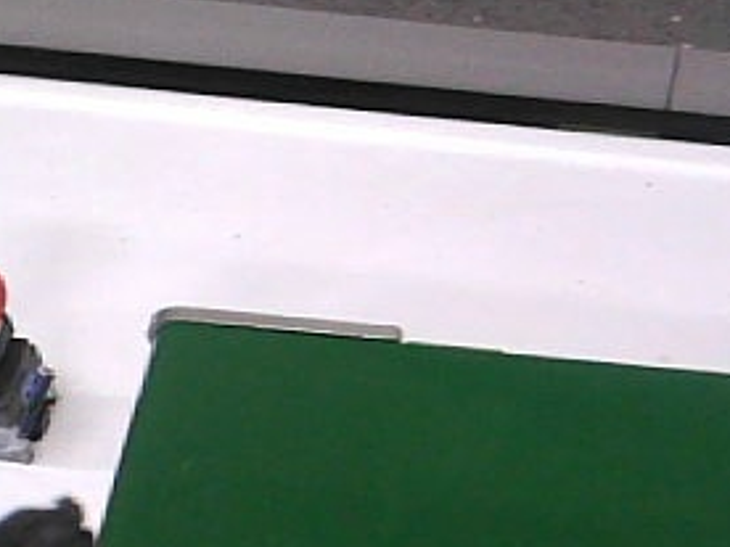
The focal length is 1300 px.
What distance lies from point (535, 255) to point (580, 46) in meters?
0.090

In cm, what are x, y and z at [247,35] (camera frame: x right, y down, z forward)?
(-4.9, -10.0, 55.9)

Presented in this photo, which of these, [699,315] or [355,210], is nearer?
[699,315]

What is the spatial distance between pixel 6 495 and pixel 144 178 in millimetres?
149

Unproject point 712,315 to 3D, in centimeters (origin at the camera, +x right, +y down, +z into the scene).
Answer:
(13.7, 1.7, 50.3)

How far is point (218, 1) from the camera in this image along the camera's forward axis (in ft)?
1.777

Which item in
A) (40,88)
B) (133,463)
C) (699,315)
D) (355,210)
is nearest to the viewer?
(133,463)

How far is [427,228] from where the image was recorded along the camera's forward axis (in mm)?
532

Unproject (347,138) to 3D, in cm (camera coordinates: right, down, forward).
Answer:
(-0.7, -5.8, 56.3)

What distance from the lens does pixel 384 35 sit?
545 mm

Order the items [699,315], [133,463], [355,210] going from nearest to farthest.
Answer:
[133,463] < [699,315] < [355,210]

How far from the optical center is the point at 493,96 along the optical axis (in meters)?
0.573

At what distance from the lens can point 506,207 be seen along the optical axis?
0.538 meters

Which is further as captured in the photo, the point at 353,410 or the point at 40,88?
the point at 40,88

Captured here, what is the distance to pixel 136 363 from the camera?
49.5cm

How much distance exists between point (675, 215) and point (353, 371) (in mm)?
190

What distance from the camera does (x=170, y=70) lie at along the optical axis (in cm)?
58.8

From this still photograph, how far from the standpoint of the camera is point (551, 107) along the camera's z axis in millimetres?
571

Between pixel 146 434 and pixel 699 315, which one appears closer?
pixel 146 434

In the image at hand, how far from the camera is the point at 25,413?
459 mm

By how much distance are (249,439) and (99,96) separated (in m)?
0.237

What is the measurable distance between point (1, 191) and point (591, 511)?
0.952 feet

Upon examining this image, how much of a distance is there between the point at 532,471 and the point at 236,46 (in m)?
0.260
